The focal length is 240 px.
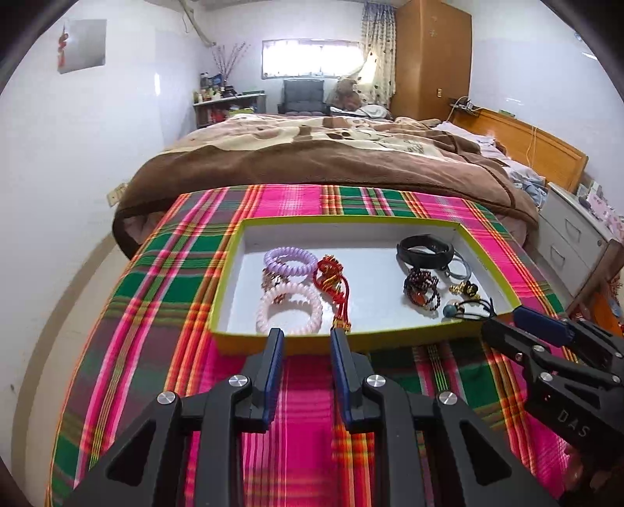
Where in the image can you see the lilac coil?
(291, 260)

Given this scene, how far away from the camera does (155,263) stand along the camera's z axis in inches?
9.66

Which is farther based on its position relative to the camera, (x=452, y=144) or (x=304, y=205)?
(x=452, y=144)

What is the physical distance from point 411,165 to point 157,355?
0.86 meters

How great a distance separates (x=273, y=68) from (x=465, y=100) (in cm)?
210.8

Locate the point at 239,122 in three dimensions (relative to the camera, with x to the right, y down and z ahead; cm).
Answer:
(-37.7, -80.9, 107.0)

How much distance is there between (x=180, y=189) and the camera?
627mm

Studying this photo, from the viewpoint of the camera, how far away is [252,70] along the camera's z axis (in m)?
1.99

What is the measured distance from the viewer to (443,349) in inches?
6.92

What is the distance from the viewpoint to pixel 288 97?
7.040 ft

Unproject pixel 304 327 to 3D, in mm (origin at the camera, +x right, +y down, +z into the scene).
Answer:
(-4, 44, 190)

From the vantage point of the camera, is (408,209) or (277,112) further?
(277,112)

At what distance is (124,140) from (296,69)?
2099 millimetres

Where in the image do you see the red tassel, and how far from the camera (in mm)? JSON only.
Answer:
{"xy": [335, 287], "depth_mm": 218}

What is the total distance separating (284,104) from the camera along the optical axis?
85.30 inches

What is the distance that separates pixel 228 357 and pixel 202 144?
0.85 metres

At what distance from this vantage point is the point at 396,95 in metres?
2.00

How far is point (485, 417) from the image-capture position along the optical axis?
12.4 cm

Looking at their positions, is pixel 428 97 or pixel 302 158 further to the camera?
pixel 428 97
